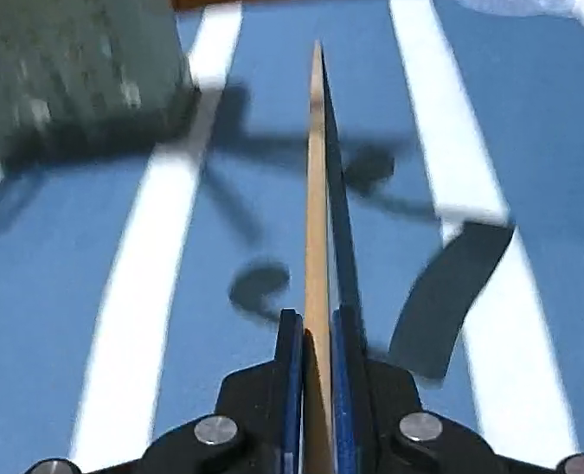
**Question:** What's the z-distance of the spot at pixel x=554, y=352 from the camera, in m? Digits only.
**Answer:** 0.158

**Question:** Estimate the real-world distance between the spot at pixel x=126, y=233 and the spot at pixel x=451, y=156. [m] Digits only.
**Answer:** 0.147

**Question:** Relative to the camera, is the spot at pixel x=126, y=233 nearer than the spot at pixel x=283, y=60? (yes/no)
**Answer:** Yes

